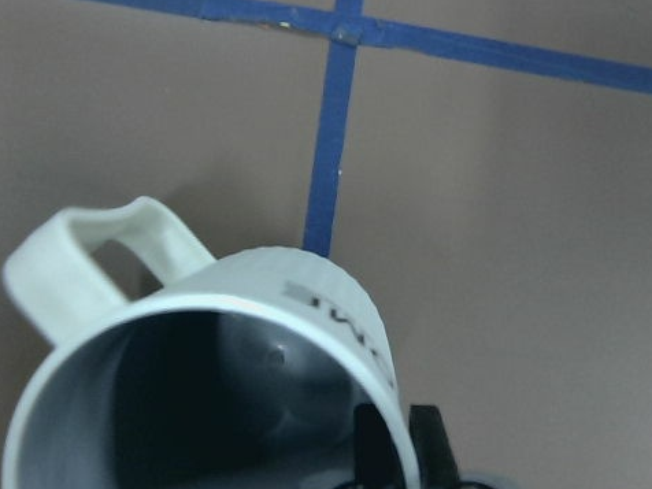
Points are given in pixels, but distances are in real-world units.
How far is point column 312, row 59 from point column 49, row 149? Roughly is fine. 9 cm.
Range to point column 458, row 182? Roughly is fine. 23 cm.
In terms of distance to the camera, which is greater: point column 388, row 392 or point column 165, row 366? Point column 165, row 366.
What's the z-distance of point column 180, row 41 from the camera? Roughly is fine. 22 cm.
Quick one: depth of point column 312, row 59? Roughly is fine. 22 cm.
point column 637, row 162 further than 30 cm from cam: No.
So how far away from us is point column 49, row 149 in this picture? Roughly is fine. 21 cm.
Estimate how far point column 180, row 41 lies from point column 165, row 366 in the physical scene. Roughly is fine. 11 cm.
